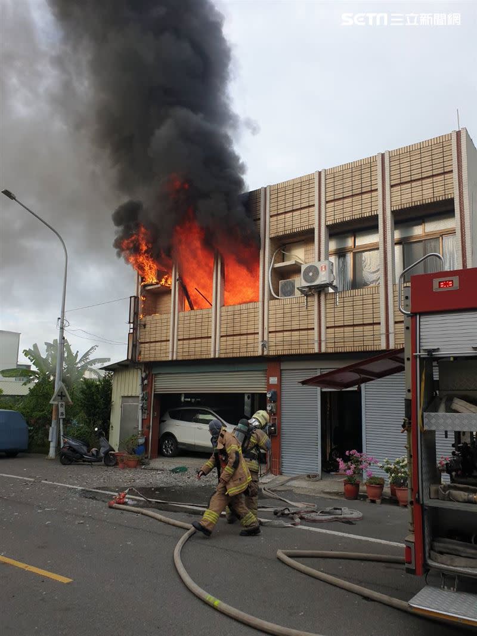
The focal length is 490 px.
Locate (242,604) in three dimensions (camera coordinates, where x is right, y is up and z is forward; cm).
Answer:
(4, -244, 414)

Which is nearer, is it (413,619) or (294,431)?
(413,619)

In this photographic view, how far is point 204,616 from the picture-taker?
154 inches

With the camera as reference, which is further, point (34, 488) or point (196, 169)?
point (196, 169)

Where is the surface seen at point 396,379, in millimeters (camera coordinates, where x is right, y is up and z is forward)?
(3471, -1358, 10711)

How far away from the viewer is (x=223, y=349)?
1324 cm

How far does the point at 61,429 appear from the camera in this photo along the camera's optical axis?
15.2 metres

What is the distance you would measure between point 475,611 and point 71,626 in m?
2.89

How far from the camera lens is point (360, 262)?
12016 mm

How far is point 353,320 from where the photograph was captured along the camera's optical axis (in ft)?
36.7

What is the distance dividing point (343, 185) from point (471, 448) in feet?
28.4

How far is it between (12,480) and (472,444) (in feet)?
32.3

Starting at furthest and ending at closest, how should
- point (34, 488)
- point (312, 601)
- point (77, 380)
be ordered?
point (77, 380)
point (34, 488)
point (312, 601)

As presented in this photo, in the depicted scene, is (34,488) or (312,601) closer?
(312,601)

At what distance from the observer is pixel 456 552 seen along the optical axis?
3.67m

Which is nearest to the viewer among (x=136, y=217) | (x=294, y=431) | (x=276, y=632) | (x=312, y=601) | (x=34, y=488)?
(x=276, y=632)

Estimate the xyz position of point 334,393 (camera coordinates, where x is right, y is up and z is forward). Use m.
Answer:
(2.67, -2.10, 13.56)

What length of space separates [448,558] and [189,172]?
12193mm

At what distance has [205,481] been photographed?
11.3 meters

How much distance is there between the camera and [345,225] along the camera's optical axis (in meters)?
12.1

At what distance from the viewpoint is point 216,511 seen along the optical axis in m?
6.30

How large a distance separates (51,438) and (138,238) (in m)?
6.89

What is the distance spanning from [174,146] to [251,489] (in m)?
10.4
